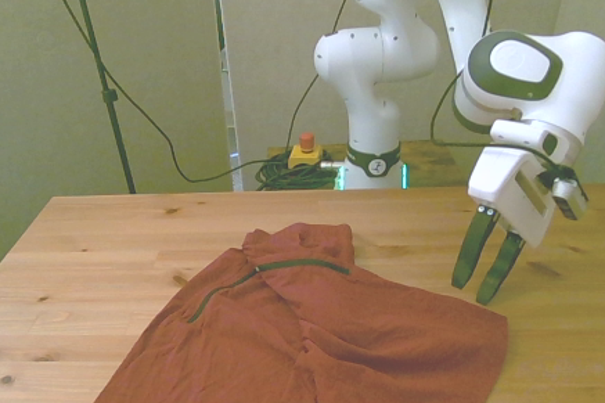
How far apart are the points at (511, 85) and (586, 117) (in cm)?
9.8
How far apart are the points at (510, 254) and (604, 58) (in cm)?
26.0
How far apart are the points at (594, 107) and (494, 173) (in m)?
0.167
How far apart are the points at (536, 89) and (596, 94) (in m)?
0.072
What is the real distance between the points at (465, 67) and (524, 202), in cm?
18.5
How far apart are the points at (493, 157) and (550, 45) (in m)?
0.175
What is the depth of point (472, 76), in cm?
67.7
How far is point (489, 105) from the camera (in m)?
0.699
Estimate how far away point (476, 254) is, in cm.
64.0
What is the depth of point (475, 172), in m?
0.624
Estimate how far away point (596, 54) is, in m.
0.651
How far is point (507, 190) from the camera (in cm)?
62.2
